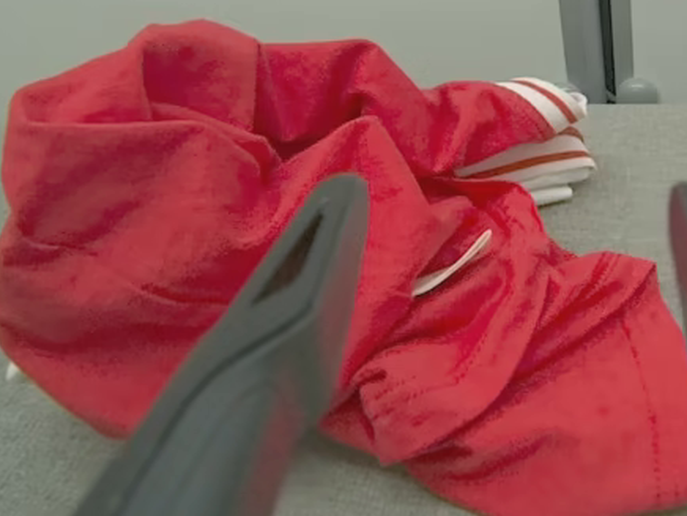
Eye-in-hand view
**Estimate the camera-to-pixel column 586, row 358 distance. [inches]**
9.2 in.

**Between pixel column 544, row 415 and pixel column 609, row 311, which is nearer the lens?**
Pixel column 544, row 415.

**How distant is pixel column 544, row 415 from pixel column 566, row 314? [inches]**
1.6 in.

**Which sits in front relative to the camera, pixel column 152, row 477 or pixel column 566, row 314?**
Pixel column 152, row 477.

